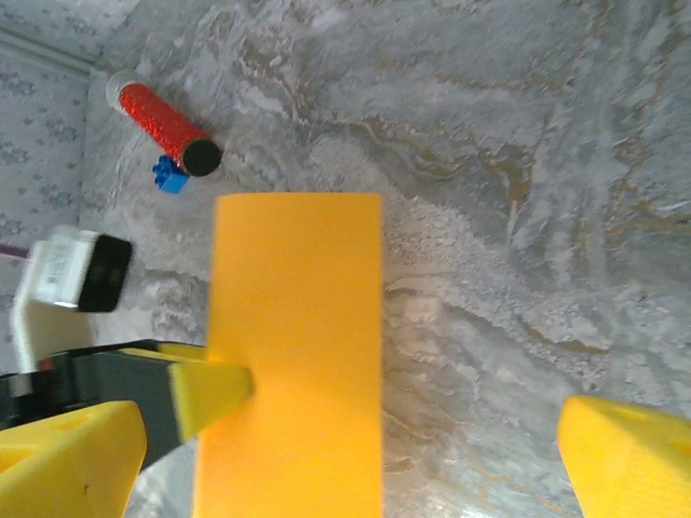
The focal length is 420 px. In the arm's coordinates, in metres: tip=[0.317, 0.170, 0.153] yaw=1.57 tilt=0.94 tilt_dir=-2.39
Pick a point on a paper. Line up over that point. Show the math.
Paper: pixel (297, 324)
Going straight down, the gripper lands at: (555, 374)
Offset right in the image ≈ -0.098 m
Offset up in the image ≈ 0.025 m
Image right, in the arm's axes = (cos(yaw), sin(yaw)) = (cos(1.57), sin(1.57)) = (0.001, 1.000)
Image up, in the arm's axes = (-sin(yaw), cos(yaw)) = (-1.000, 0.001)
Move = offset right * image right + offset up * image up = -0.098 * (0.001, 1.000) + 0.025 * (-1.000, 0.001) = (-0.025, -0.098) m
New position = tip + move = (0.317, 0.170) + (-0.025, -0.098) = (0.292, 0.072) m
Distance to move = sqrt((-0.025)^2 + (-0.098)^2) = 0.101 m
Already lined up (within 0.02 m)? 0.101 >= 0.02, so no
